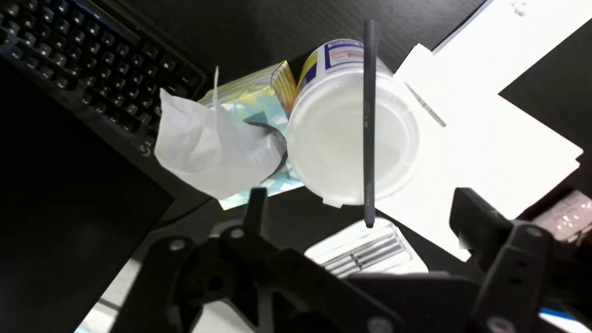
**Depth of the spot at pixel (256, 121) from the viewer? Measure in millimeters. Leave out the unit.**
338

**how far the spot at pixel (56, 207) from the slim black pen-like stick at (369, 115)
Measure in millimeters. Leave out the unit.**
351

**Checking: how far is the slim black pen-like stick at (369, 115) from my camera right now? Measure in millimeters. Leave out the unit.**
234

